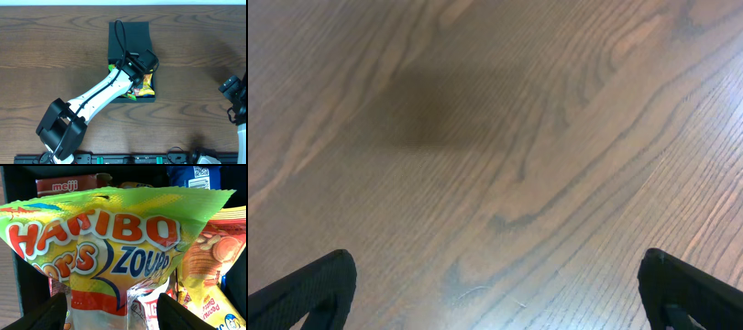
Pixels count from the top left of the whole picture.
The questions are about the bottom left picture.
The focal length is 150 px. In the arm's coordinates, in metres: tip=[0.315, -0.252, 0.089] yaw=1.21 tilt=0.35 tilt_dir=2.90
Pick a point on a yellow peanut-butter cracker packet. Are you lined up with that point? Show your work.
Yellow peanut-butter cracker packet: pixel (212, 257)
Where the gripper would land: (108, 300)
Offset right in the image ≈ 0.075 m
Offset up in the image ≈ 0.026 m
Image right, in the arm's axes = (cos(yaw), sin(yaw)) = (cos(1.21), sin(1.21)) = (0.353, 0.936)
Image up, in the arm's axes = (-sin(yaw), cos(yaw)) = (-0.936, 0.353)
Move = offset right * image right + offset up * image up = 0.075 * (0.353, 0.936) + 0.026 * (-0.936, 0.353) = (0.002, 0.079) m
Goal = tip + move = (0.315, -0.252) + (0.002, 0.079) = (0.317, -0.173) m
Length of the move = sqrt(0.002^2 + 0.079^2) = 0.079 m
Lined up (within 0.02 m)? 0.079 >= 0.02, so no
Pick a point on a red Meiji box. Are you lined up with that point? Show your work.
Red Meiji box: pixel (68, 184)
Where the gripper would land: (108, 300)
Offset right in the image ≈ -0.037 m
Offset up in the image ≈ 0.083 m
Image right, in the arm's axes = (cos(yaw), sin(yaw)) = (cos(1.21), sin(1.21)) = (0.353, 0.936)
Image up, in the arm's axes = (-sin(yaw), cos(yaw)) = (-0.936, 0.353)
Move = offset right * image right + offset up * image up = -0.037 * (0.353, 0.936) + 0.083 * (-0.936, 0.353) = (-0.091, -0.005) m
Goal = tip + move = (0.315, -0.252) + (-0.091, -0.005) = (0.224, -0.257) m
Length of the move = sqrt((-0.091)^2 + (-0.005)^2) = 0.091 m
Lined up (within 0.02 m)? 0.091 >= 0.02, so no
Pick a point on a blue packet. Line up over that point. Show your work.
Blue packet: pixel (191, 175)
Where the gripper would land: (108, 300)
Offset right in the image ≈ 0.069 m
Offset up in the image ≈ 0.094 m
Image right, in the arm's axes = (cos(yaw), sin(yaw)) = (cos(1.21), sin(1.21)) = (0.353, 0.936)
Image up, in the arm's axes = (-sin(yaw), cos(yaw)) = (-0.936, 0.353)
Move = offset right * image right + offset up * image up = 0.069 * (0.353, 0.936) + 0.094 * (-0.936, 0.353) = (-0.064, 0.098) m
Goal = tip + move = (0.315, -0.252) + (-0.064, 0.098) = (0.251, -0.154) m
Length of the move = sqrt((-0.064)^2 + 0.098^2) = 0.117 m
Lined up before moving (within 0.02 m)? 0.117 >= 0.02, so no
